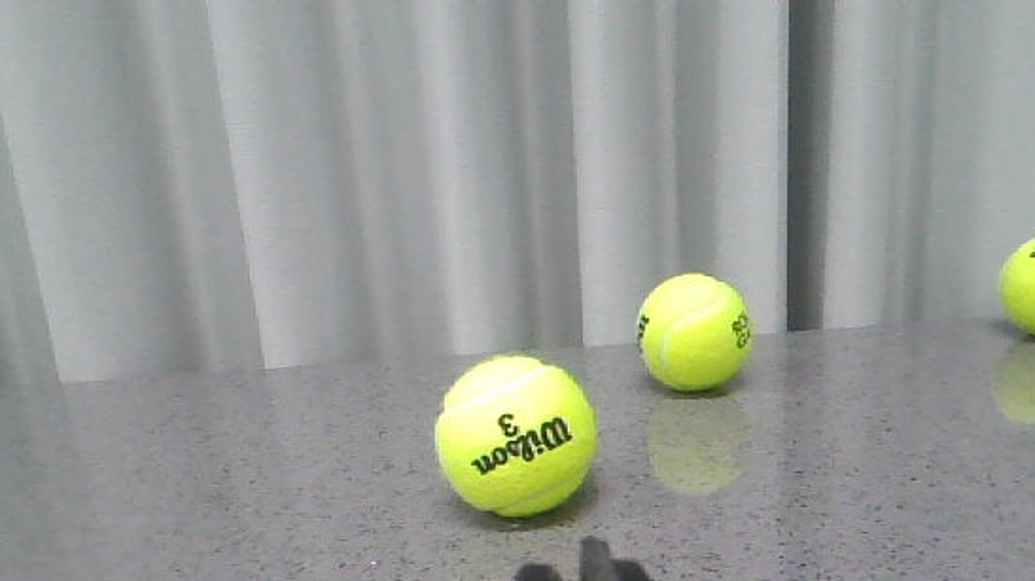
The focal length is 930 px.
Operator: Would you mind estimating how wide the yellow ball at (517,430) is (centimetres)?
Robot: Best guess: 6.7 cm.
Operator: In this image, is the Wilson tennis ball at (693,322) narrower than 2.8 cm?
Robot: No
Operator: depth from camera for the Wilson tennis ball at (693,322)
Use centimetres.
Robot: Maybe 51.9 cm.
